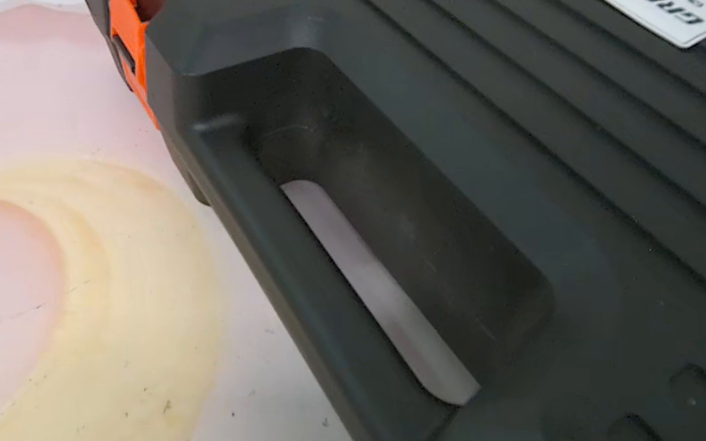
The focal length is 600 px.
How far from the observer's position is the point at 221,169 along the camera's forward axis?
184 millimetres

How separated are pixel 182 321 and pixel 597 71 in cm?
15.1

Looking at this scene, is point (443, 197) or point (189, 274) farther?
point (189, 274)

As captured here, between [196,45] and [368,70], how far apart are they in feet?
0.179

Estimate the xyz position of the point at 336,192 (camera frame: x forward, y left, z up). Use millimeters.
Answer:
(220, 7, 11)

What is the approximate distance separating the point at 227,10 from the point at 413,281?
0.334ft

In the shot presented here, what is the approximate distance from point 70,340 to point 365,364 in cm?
11.2

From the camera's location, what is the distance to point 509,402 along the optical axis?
4.89 inches

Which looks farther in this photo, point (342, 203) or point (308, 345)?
point (342, 203)

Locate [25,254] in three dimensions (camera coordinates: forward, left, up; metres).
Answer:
(0.219, 0.128, -0.012)

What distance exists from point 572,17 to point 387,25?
0.058 m

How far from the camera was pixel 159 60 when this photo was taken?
18.5 centimetres

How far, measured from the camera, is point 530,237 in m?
0.148

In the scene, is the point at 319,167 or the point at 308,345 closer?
the point at 308,345

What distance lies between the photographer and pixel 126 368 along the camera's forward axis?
0.647 feet

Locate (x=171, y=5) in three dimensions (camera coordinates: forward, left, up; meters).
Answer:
(0.189, 0.062, 0.068)

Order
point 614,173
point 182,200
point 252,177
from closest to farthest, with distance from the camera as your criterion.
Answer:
point 614,173
point 252,177
point 182,200

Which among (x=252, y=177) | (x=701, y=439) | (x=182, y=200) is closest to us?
(x=701, y=439)

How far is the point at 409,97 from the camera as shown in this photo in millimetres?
171

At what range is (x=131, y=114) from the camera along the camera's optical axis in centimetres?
26.6

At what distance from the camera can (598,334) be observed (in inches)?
5.13

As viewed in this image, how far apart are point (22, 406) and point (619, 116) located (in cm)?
19.5

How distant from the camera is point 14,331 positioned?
201 mm
